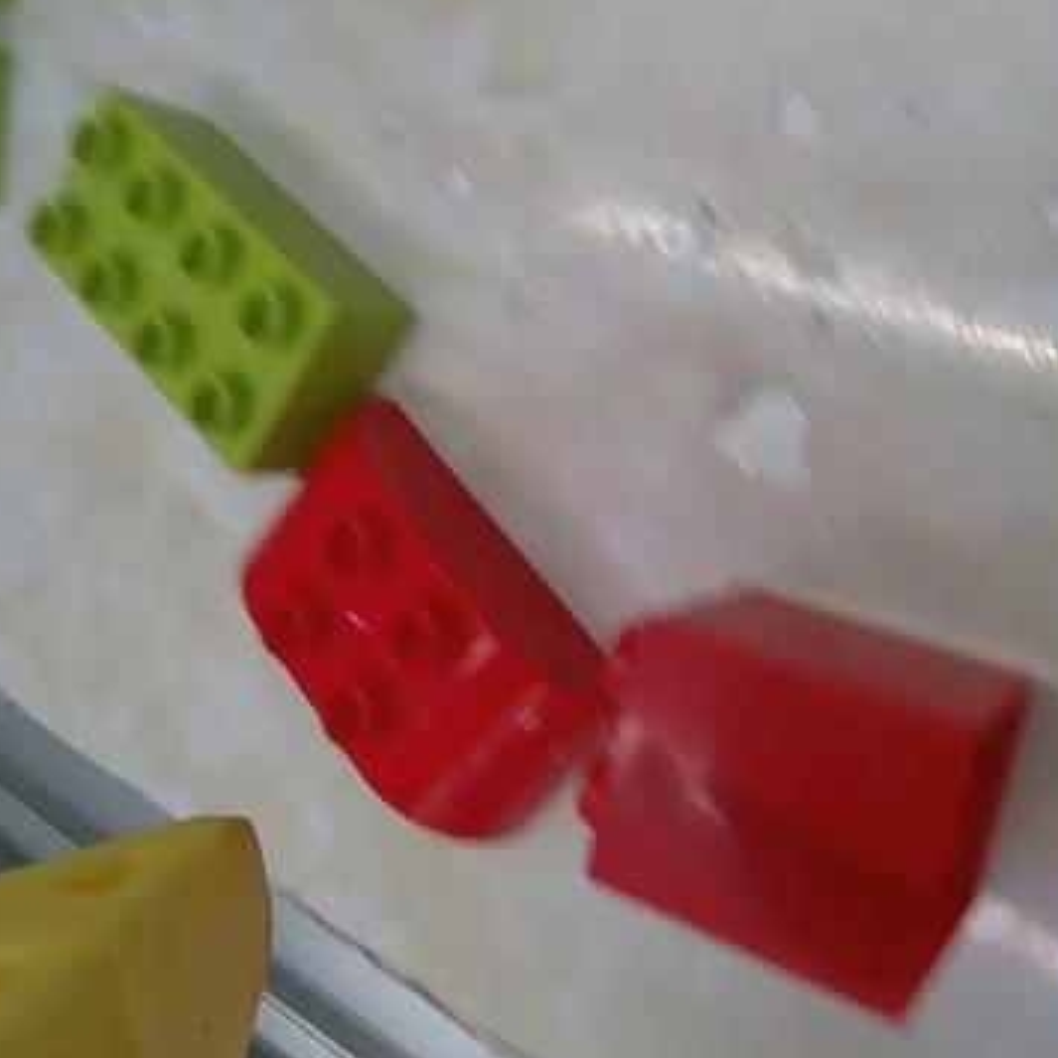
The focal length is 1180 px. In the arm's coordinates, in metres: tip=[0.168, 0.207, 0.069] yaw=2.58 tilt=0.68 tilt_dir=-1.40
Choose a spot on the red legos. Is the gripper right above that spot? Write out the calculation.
Red legos: pixel (803, 794)
Spot straight below the gripper: (806, 791)
Error right in the image ≈ -0.001 m
Error up in the image ≈ -0.001 m
Image right, in the arm's axes = (cos(yaw), sin(yaw)) = (cos(2.58), sin(2.58)) = (-0.846, 0.533)
Image up, in the arm's axes = (-sin(yaw), cos(yaw)) = (-0.533, -0.846)
Move = error right * image right + error up * image up = -0.001 * (-0.846, 0.533) + (-0.001) * (-0.533, -0.846) = (0.001, 0.000) m
Target = tip + move = (0.168, 0.207) + (0.001, 0.000) = (0.169, 0.207) m
Distance to move = sqrt(0.001^2 + 0.000^2) = 0.001 m
Lined up (within 0.02 m)? 0.001 < 0.02, so yes
